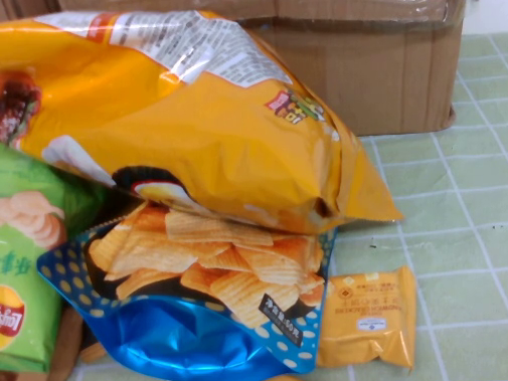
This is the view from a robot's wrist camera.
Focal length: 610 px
Real-world size, the small orange packet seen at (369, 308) vs the blue chip bag seen at (228, 323): the larger one is the blue chip bag.
In the camera's frame, moving the big yellow bag seen at (173, 109) to where the blue chip bag seen at (228, 323) is takes 25 millimeters to the right, 95 millimeters down and 5 millimeters back.
The big yellow bag seen at (173, 109) is placed, relative to the small orange packet, to the left in this shot.
